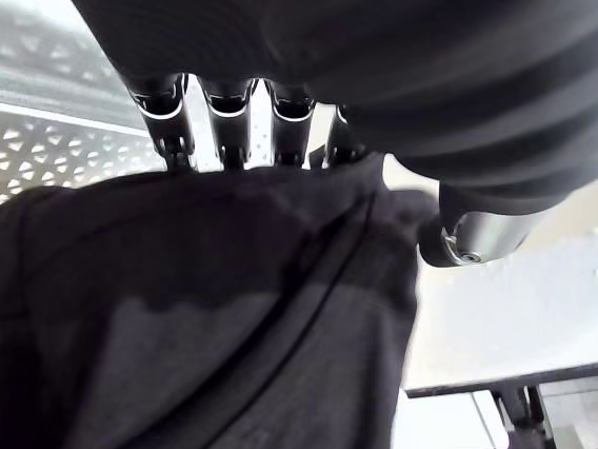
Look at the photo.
(1) How much more remote from the camera is the spot at pixel (371, 202) than the black cloth seen at (200, 323) in metres?
Solution: about 0.034 metres
(2) How much more remote from the camera is the spot at pixel (236, 260) than the spot at pixel (367, 108) in metres?
Solution: about 0.039 metres
(3) How much more remote from the camera is the spot at pixel (174, 115) than the spot at pixel (80, 414) in metres?
Solution: about 0.039 metres
(4) Let me know whether the spot at pixel (155, 110) is farther from the camera than 0.2 metres. (yes/no)
Solution: no
(5) please estimate depth for the spot at pixel (150, 332)
Give it in metres.
Solution: about 0.091 metres
